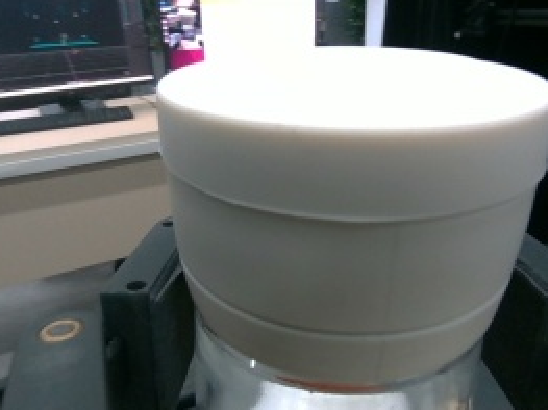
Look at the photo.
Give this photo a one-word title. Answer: Closeup
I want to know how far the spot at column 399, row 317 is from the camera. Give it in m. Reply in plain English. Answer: Depth: 0.06m.
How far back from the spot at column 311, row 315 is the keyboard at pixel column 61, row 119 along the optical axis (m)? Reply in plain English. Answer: Something like 1.62m.
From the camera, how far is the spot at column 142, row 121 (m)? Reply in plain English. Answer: Estimated at 1.59m.
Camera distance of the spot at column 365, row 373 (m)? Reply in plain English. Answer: Roughly 0.06m from the viewpoint.
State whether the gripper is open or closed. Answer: Open, around a container
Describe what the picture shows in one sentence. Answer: A clear container with a large white lid sits between dark gripper fingers, with a desk, a keyboard and a screen in the background.
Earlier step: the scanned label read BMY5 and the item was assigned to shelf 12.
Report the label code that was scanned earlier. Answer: The scanned label code was BMY5.
